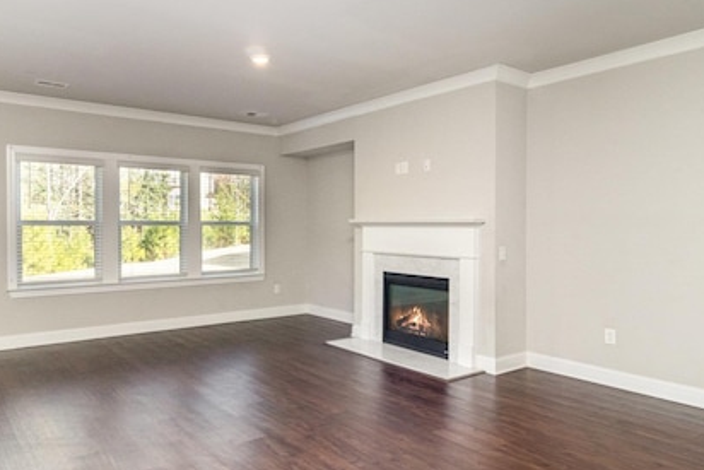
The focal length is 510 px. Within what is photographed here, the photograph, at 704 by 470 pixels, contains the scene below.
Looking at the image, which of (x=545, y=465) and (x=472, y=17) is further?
(x=472, y=17)

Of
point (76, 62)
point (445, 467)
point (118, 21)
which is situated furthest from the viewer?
point (76, 62)

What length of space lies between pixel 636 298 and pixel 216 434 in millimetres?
3535

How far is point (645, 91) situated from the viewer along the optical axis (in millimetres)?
4467

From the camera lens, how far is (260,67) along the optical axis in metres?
4.60

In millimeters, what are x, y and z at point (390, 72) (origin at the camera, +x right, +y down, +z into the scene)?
(339, -1534, 4934)

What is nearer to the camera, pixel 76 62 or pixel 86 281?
pixel 76 62

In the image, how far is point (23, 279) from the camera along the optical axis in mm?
5225

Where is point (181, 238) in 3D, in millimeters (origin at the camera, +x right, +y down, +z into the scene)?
(-2268, 46, 6531)

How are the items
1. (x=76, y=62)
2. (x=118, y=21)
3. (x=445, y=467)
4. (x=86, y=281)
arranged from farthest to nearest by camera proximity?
(x=86, y=281), (x=76, y=62), (x=118, y=21), (x=445, y=467)

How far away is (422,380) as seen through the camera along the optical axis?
4559 mm

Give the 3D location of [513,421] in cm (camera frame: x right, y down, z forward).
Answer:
(109, 129, 366)

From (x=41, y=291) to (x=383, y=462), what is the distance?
442 centimetres

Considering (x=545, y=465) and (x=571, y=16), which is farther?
(x=571, y=16)

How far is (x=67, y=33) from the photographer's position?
3.60 meters

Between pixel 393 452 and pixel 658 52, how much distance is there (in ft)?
12.1

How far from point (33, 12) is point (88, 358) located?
3254 mm

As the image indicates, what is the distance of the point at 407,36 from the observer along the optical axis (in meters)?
4.01

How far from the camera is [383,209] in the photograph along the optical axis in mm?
5930

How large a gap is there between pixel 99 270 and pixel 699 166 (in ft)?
19.4

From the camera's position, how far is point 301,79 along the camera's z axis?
16.6ft

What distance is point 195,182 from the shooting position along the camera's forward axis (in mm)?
6617

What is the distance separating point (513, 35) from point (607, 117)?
4.08ft
